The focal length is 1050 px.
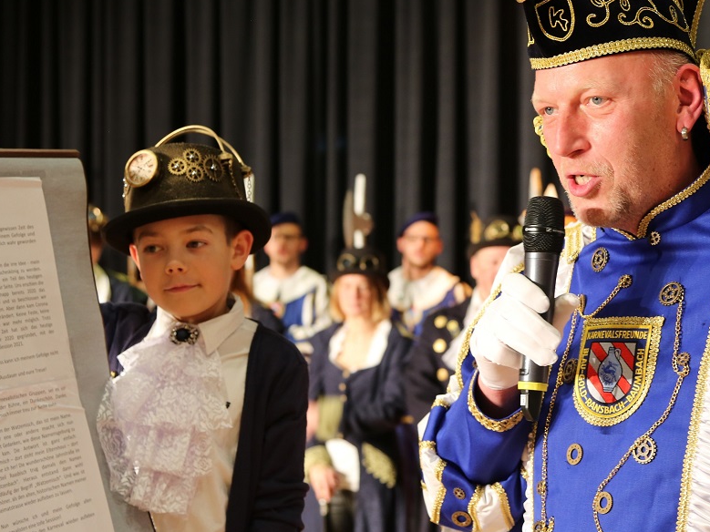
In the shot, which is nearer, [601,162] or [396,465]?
[601,162]

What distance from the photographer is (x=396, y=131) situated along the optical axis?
6504 millimetres

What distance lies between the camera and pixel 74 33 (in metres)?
6.89

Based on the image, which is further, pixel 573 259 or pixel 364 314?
pixel 364 314

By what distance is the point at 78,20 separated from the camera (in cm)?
688

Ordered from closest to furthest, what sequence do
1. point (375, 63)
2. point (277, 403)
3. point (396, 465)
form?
point (277, 403) → point (396, 465) → point (375, 63)

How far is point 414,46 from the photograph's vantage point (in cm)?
640

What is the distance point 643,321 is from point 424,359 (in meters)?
3.16

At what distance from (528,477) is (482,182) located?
15.4 feet

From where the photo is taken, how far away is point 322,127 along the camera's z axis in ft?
22.2

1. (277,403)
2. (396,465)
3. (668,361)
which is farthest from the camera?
(396,465)

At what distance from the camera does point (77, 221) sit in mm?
1819

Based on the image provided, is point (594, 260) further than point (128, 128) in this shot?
No

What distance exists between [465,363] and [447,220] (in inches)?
184

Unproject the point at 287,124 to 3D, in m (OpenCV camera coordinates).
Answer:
(-0.43, -0.91, 6.72)

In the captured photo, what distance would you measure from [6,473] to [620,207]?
1002 millimetres

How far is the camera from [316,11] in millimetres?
6658

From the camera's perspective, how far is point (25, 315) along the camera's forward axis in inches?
67.1

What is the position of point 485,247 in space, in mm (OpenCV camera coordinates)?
(573, -82, 4603)

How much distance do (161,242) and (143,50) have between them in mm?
5110

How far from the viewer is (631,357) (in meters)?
1.46

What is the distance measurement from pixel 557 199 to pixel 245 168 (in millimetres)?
927

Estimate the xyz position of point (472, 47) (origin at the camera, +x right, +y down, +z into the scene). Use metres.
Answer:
(0.71, -1.32, 6.32)
